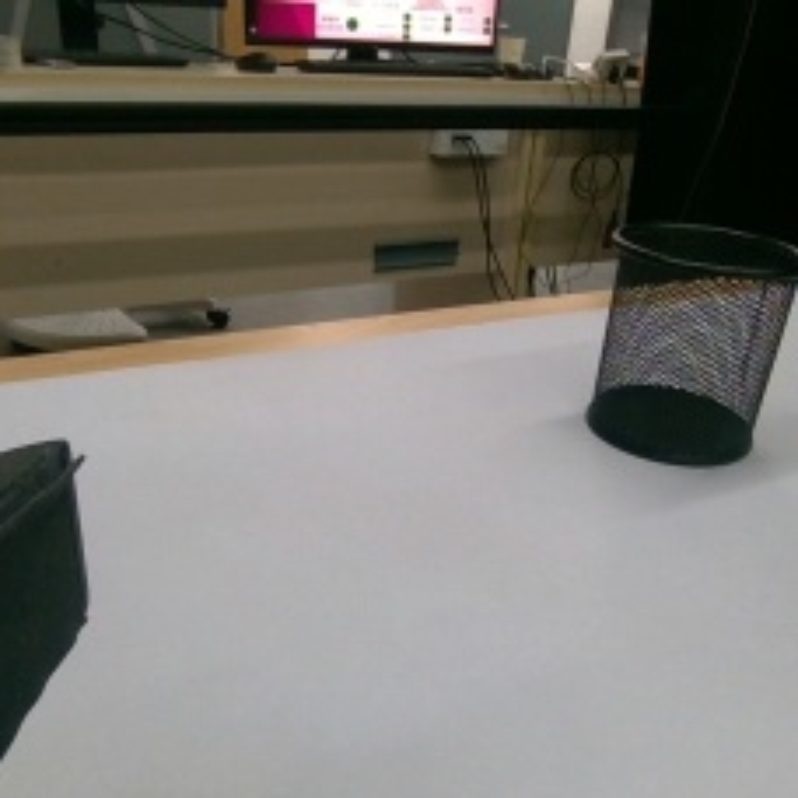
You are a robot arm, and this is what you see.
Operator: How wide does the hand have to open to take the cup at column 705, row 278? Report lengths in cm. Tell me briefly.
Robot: I'd put it at 7.4 cm.
